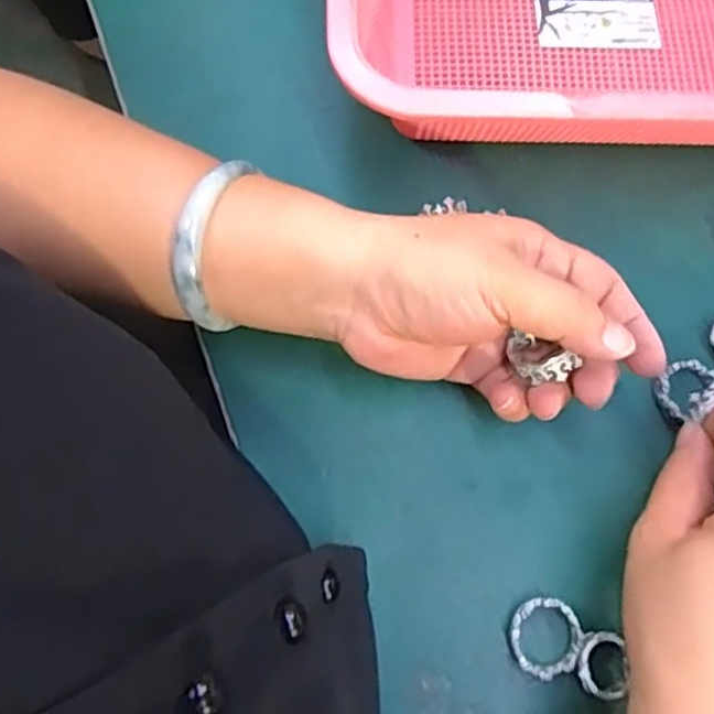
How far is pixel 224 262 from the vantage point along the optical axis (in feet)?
0.862

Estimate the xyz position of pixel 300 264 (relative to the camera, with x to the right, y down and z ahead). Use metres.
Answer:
(-0.020, -0.035, 0.258)

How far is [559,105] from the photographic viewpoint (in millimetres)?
270

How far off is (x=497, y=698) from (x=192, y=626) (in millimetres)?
160

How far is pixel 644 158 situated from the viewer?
1.159 ft

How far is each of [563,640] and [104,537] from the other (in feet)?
0.647

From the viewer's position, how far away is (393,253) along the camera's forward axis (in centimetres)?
25.3

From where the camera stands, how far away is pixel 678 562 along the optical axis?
24.8cm

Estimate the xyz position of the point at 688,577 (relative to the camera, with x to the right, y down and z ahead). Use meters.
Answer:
(0.107, 0.068, 0.242)

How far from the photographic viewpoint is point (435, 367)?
0.956 ft

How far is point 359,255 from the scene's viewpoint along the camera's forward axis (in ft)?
0.835

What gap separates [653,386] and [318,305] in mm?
161

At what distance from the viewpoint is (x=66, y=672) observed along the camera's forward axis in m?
0.172

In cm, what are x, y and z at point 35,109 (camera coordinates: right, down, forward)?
(-12.7, -10.0, 27.9)

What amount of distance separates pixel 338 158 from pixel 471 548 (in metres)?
0.196

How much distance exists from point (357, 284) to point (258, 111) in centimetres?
16.0

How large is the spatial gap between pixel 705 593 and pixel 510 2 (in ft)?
0.980

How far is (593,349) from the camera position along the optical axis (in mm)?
252
